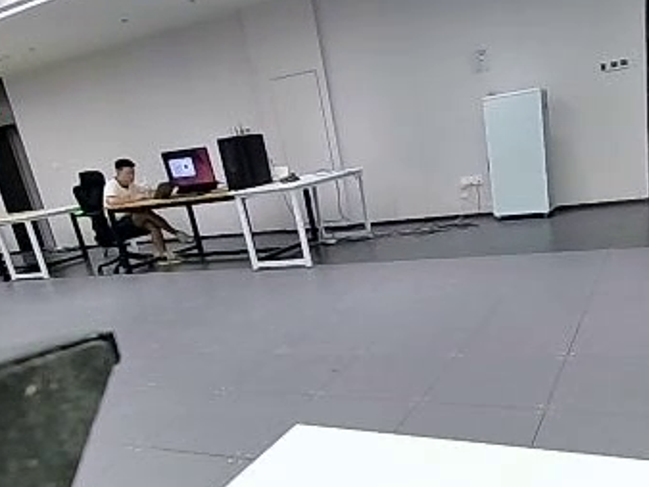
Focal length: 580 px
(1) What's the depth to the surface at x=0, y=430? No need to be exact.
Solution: 8 centimetres
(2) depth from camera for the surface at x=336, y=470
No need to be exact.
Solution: 51 centimetres
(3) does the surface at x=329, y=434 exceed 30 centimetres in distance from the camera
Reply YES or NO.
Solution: YES
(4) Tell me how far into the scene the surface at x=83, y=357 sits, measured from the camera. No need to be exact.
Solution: 9 centimetres
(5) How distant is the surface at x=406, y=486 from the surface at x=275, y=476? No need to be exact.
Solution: 13 centimetres
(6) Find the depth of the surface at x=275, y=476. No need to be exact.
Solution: 52 centimetres
